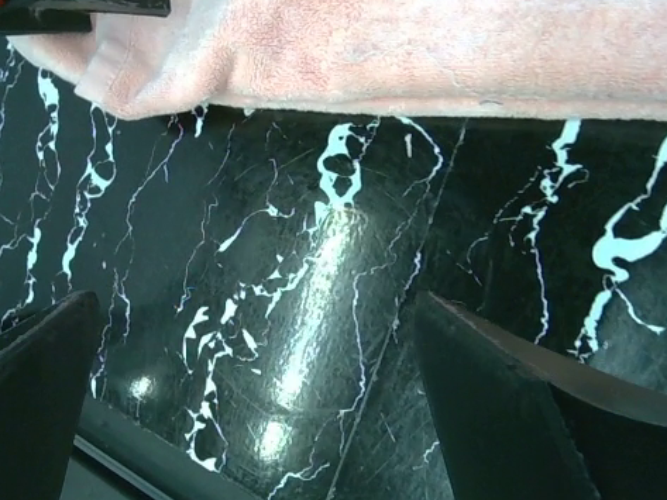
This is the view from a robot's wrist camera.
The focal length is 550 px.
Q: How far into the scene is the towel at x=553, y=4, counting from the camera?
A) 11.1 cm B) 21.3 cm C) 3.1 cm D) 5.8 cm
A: B
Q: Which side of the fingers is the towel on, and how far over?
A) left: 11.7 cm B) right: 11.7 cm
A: B
